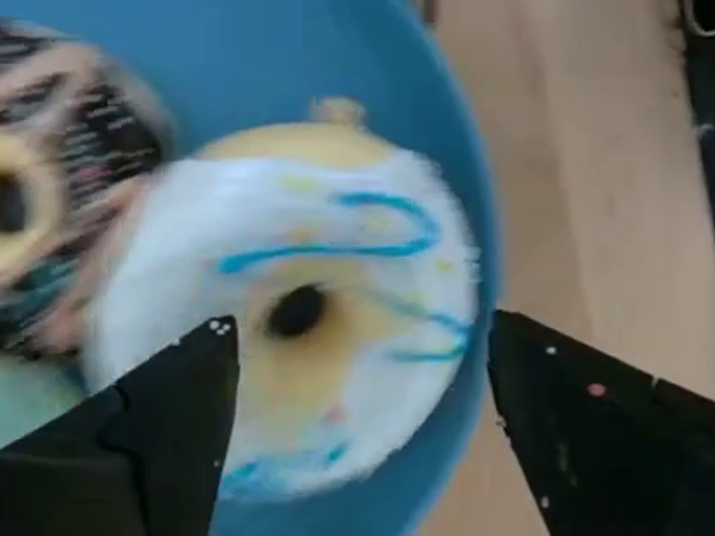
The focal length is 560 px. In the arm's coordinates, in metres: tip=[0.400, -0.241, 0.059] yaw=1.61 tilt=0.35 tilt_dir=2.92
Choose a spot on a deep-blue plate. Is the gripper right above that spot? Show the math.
Deep-blue plate: at (266, 16)
Going straight down, the gripper lands at: (354, 323)
Offset right in the image ≈ -0.016 m
Offset up in the image ≈ 0.069 m
Image right, in the arm's axes = (cos(yaw), sin(yaw)) = (cos(1.61), sin(1.61)) = (-0.039, 0.999)
Image up, in the arm's axes = (-sin(yaw), cos(yaw)) = (-0.999, -0.039)
Move = offset right × image right + offset up × image up = -0.016 × (-0.039, 0.999) + 0.069 × (-0.999, -0.039) = (-0.068, -0.019) m
Target = tip + move = (0.400, -0.241) + (-0.068, -0.019) = (0.332, -0.260) m
Length of the move = √((-0.068)² + (-0.019)²) = 0.071 m
Lined up (within 0.02 m)? 0.071 ≥ 0.02, so no
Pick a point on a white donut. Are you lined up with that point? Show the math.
White donut: at (294, 302)
Going straight down, the gripper lands at: (354, 323)
Offset right in the image ≈ -0.012 m
Offset up in the image ≈ 0.004 m
Image right, in the arm's axes = (cos(yaw), sin(yaw)) = (cos(1.61), sin(1.61)) = (-0.039, 0.999)
Image up, in the arm's axes = (-sin(yaw), cos(yaw)) = (-0.999, -0.039)
Move = offset right × image right + offset up × image up = -0.012 × (-0.039, 0.999) + 0.004 × (-0.999, -0.039) = (-0.004, -0.012) m
Target = tip + move = (0.400, -0.241) + (-0.004, -0.012) = (0.396, -0.253) m
Length of the move = √((-0.004)² + (-0.012)²) = 0.013 m
Lined up (within 0.02 m)? 0.013 < 0.02, so yes
